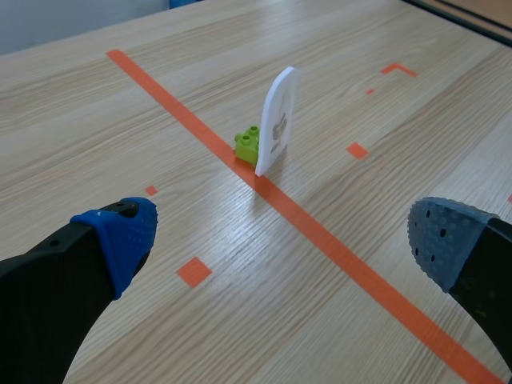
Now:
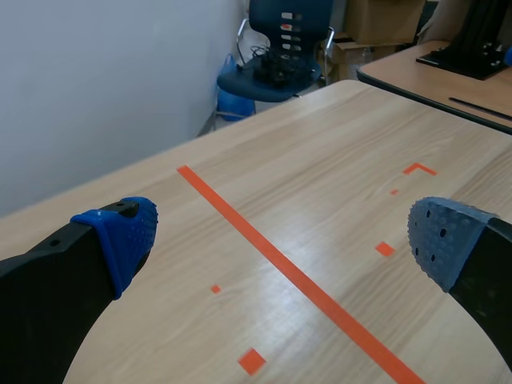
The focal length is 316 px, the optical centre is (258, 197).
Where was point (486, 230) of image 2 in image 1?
on the gripper
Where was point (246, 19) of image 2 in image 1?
out of view
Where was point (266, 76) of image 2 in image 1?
out of view
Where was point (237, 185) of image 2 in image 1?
[183, 74]
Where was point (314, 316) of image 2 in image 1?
[272, 221]
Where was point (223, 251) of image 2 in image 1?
[162, 148]
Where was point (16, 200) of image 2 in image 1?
out of view
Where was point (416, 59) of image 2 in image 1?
out of view
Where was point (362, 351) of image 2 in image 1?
[327, 258]
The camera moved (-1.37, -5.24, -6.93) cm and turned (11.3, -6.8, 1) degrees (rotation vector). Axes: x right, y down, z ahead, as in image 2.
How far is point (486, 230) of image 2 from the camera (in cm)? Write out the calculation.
Same point in image 1: it moves with the camera, so can't triangulate
Depth by eye ≈ 7.7 cm
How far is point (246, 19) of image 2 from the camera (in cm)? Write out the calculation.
Same point in image 1: out of view, so can't triangulate
Depth by eye ≈ 180.5 cm
